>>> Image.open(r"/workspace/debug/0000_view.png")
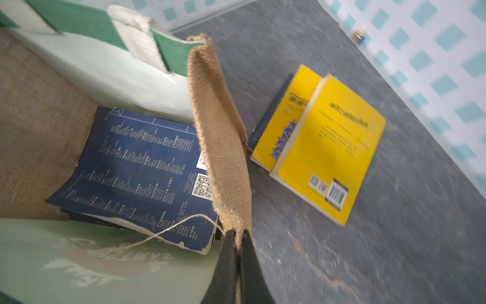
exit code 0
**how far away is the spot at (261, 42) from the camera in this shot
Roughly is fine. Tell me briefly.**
Maybe 41 centimeters.

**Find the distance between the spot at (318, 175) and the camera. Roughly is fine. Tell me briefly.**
Estimated at 30 centimeters.

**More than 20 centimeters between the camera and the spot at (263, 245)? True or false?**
True

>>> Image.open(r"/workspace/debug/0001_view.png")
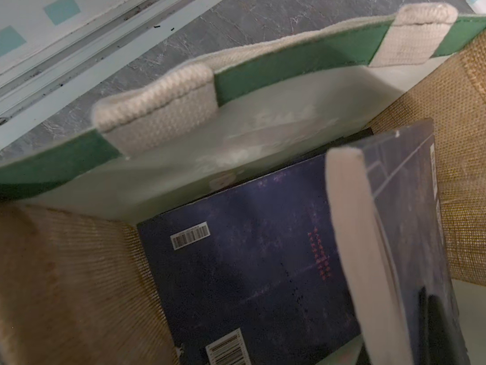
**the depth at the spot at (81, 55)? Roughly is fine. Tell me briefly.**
Looks like 30 centimeters.

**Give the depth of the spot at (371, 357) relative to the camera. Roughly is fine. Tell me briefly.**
6 centimeters from the camera.

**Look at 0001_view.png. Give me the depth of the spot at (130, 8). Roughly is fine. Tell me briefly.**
Maybe 31 centimeters.

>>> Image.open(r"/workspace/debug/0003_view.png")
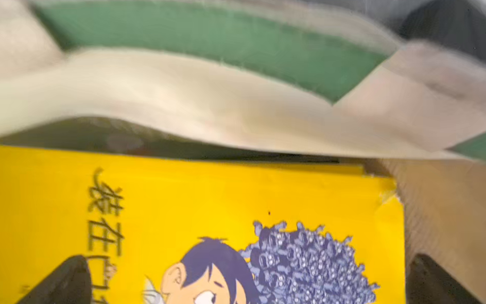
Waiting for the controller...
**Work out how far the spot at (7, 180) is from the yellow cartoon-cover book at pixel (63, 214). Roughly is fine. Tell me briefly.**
Close to 3 centimeters.

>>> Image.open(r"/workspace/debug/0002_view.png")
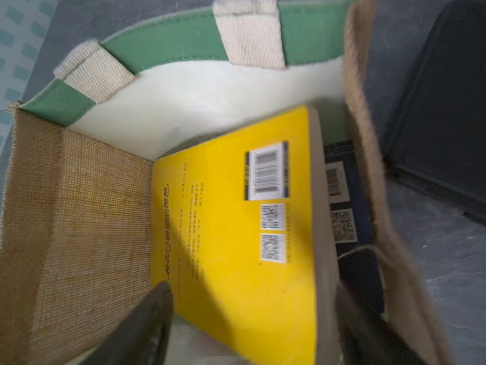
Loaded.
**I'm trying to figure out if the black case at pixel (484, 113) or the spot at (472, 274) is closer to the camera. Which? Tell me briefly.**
The closer one is the black case at pixel (484, 113).

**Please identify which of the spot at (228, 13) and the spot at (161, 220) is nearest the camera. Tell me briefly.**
Should be the spot at (228, 13).

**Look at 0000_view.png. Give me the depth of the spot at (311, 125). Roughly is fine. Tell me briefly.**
31 centimeters, roughly.

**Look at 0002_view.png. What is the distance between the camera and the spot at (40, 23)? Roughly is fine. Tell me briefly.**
Somewhere near 63 centimeters.

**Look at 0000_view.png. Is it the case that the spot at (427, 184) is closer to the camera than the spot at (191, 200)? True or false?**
False

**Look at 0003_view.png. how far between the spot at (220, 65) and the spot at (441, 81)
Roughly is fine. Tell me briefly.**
It's about 6 centimeters.

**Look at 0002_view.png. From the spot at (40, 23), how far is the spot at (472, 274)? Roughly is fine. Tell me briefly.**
Straight line: 103 centimeters.

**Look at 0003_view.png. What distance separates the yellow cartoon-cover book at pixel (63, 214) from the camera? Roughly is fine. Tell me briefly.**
I'd estimate 17 centimeters.

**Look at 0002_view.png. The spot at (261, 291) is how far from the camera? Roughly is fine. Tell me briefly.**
Estimated at 15 centimeters.

